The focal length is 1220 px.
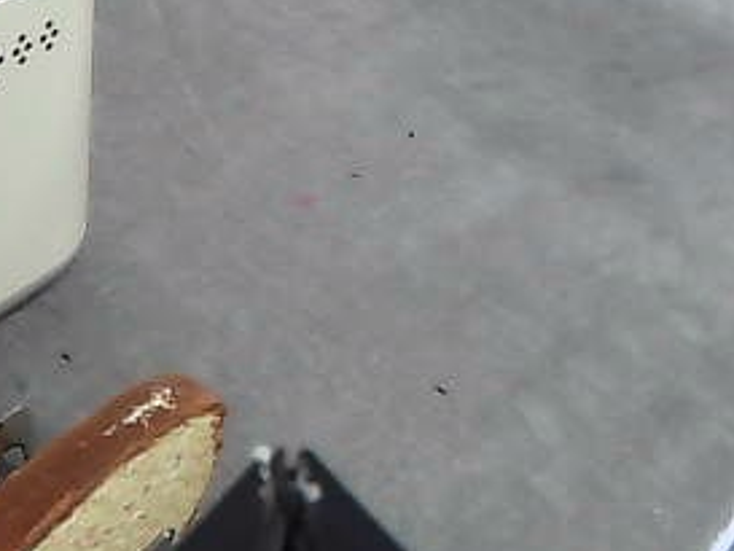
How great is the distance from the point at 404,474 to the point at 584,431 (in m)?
0.09

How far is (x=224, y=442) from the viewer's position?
0.51 m

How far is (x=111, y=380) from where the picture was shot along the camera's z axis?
517 mm

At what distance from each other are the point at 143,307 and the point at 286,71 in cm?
21.4

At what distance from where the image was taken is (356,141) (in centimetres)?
67.0

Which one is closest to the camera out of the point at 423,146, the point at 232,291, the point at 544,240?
the point at 232,291

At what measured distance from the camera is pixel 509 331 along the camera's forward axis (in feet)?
1.91

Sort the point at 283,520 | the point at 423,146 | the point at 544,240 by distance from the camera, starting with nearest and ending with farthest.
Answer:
the point at 283,520 → the point at 544,240 → the point at 423,146

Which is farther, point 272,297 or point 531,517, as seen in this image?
point 272,297

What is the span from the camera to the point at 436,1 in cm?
79.4

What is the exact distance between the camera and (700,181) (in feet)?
2.28

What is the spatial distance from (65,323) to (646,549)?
0.26m

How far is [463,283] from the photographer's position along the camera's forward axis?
60.0cm

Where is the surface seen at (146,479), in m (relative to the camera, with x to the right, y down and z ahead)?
(-0.062, 0.058, 0.344)

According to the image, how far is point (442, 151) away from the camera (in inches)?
26.65

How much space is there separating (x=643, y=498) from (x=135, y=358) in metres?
0.22

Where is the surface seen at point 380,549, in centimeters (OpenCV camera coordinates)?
(0.1, 2.4, 10.7)

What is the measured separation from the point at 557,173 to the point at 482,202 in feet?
0.19

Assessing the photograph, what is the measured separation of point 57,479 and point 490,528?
0.753 ft

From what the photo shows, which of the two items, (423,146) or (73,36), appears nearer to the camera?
(73,36)

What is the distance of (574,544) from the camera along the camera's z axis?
1.638ft

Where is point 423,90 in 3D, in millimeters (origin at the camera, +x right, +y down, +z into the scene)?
(33, -109, 718)

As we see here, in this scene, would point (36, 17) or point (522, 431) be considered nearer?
point (36, 17)
